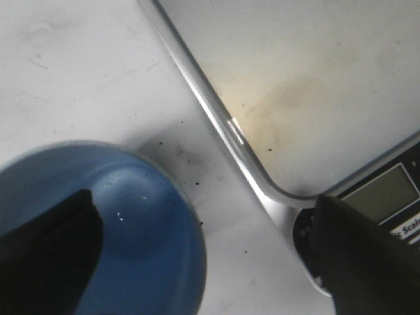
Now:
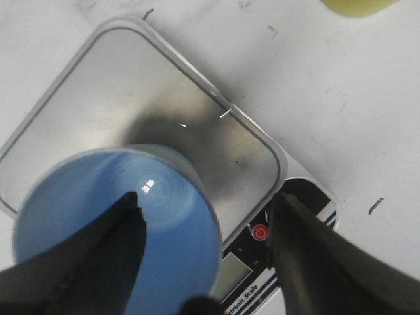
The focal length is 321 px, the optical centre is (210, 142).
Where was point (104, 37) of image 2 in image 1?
out of view
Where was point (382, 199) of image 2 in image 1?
out of view
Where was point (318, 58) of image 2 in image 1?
out of view
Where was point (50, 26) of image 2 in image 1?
out of view
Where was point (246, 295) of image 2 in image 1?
[401, 231]
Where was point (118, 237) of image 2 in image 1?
on the gripper
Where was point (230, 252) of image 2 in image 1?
[398, 166]
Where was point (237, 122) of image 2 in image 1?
out of view
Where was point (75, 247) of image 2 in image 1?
on the gripper
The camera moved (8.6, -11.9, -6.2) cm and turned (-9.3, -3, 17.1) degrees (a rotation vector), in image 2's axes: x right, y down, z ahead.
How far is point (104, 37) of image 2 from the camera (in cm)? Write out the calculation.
In image 1: out of view, so can't triangulate
Estimated depth ≈ 18.7 cm
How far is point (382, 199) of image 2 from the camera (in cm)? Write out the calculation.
In image 1: out of view, so can't triangulate
Estimated depth ≈ 23.4 cm
